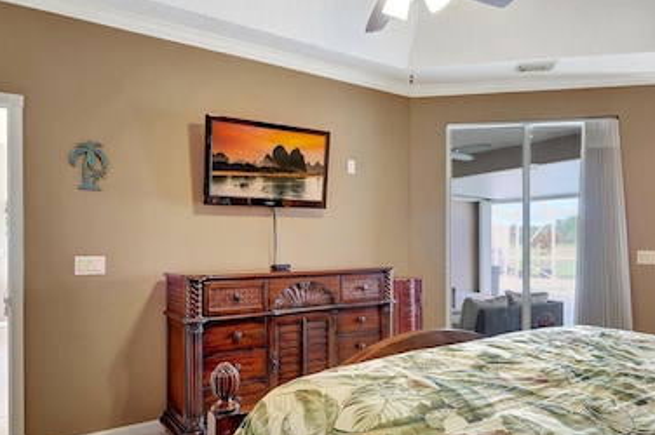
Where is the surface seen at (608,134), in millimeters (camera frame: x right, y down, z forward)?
(2558, -740, 4250)

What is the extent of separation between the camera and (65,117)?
3.18 metres

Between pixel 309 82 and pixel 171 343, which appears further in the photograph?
pixel 309 82

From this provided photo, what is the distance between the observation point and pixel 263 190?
3829mm

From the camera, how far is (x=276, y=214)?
3.95 metres

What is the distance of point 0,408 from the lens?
3830mm

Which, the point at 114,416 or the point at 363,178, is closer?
the point at 114,416

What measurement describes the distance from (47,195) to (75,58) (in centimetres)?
91

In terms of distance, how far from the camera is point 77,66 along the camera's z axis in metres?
3.24

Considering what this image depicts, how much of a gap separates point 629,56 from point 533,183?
130 centimetres

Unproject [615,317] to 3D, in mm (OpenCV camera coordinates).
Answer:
(2589, 899, 4068)

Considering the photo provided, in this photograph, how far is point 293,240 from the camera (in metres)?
4.02

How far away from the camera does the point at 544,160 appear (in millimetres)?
4552

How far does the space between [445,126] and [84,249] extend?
3.29 m

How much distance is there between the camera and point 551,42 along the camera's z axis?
150 inches

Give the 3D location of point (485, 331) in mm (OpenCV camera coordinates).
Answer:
(1435, 1036, 4163)

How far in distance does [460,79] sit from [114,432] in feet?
13.2

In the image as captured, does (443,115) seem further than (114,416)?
Yes

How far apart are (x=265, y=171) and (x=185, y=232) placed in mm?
779

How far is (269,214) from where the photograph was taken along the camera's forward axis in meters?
3.92

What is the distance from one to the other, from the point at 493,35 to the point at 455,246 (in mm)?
1926

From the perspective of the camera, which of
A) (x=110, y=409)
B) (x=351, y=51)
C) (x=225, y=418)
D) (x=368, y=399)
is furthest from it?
(x=351, y=51)

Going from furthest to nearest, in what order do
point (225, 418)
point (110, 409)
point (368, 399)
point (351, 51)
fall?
point (351, 51)
point (110, 409)
point (225, 418)
point (368, 399)
